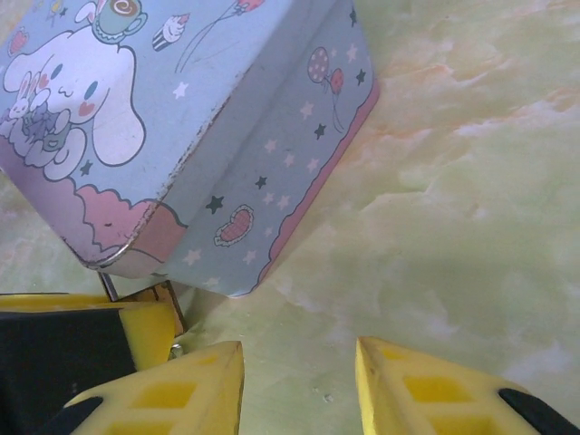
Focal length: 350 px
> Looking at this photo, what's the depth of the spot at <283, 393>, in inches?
In camera coordinates, the spot at <283, 393> has a depth of 5 in.
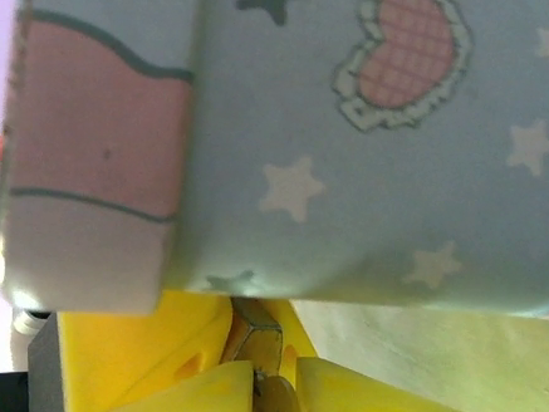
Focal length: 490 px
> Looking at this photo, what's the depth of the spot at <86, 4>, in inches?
In camera coordinates, the spot at <86, 4> has a depth of 2 in.
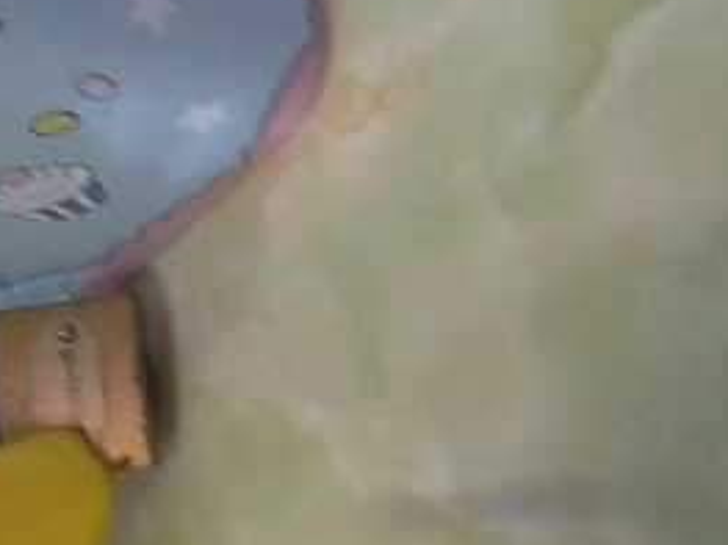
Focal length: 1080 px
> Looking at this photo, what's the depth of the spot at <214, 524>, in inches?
In camera coordinates, the spot at <214, 524> has a depth of 7 in.
